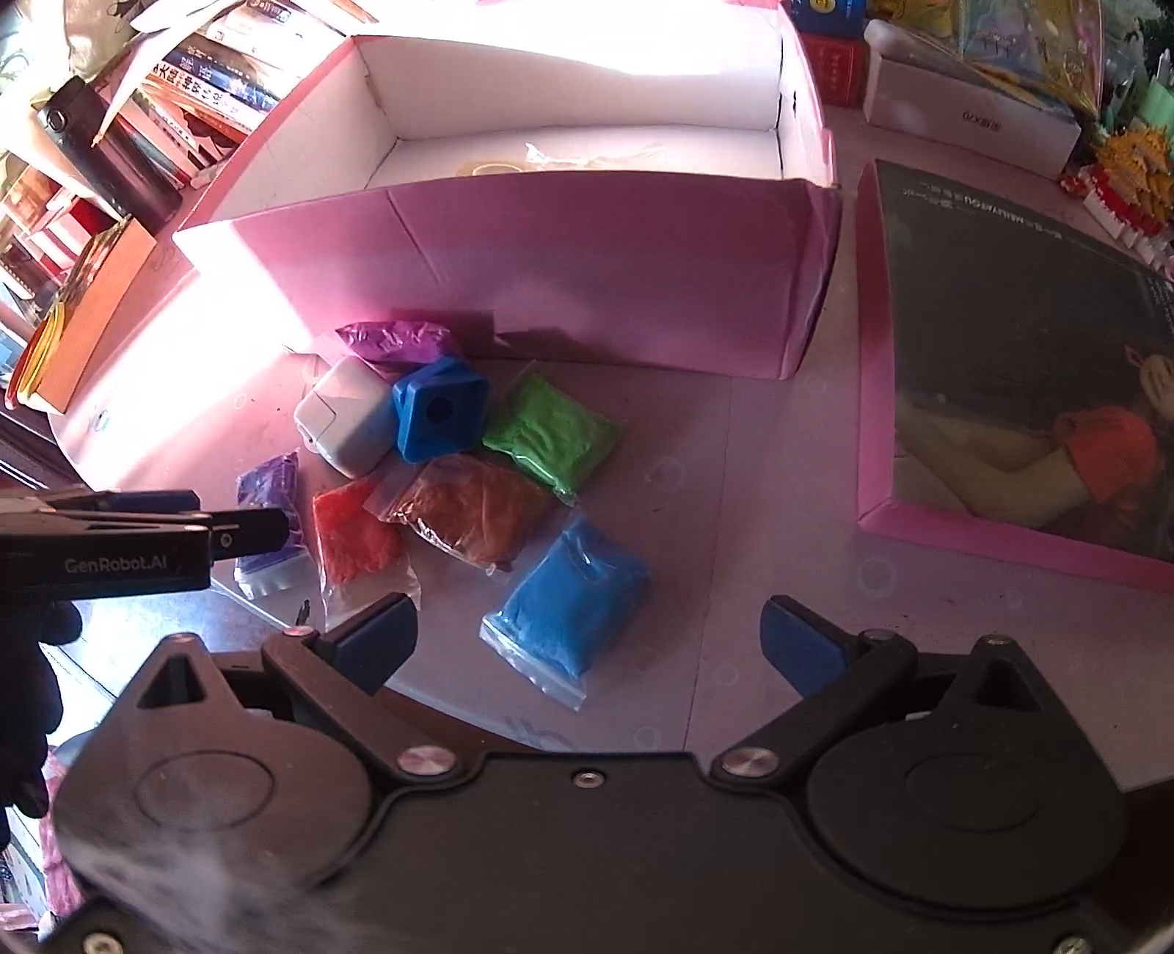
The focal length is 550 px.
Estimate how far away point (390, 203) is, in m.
0.165
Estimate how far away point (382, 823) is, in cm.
4.5
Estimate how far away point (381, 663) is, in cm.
10.7
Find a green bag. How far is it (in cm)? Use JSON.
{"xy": [551, 434], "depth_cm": 22.1}
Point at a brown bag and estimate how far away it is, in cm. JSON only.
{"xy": [470, 507], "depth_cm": 21.6}
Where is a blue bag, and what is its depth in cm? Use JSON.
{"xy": [573, 595], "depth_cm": 19.4}
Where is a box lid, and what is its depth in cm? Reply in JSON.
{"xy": [1021, 353], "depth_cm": 18.5}
